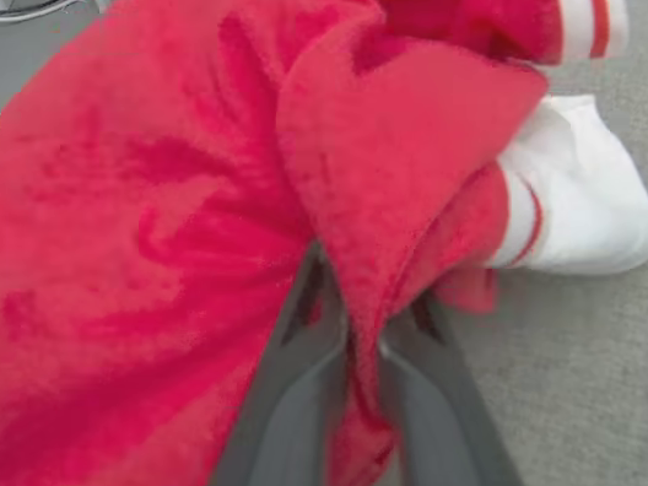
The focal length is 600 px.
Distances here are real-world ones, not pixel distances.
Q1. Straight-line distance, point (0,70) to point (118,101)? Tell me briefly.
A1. The distance is about 108.4 cm.

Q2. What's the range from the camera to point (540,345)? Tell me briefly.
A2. Estimated at 15.2 cm.

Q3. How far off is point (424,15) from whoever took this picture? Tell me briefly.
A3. It's 13.2 cm away.

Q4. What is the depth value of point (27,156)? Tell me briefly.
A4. Approximately 14.5 cm.

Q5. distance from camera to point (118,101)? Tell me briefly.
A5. Point (118,101) sits about 14.1 cm away.

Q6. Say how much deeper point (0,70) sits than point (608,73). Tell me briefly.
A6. Point (0,70) is farther by 83.4 cm.

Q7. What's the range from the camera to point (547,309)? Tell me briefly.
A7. It's roughly 15.8 cm from the lens.

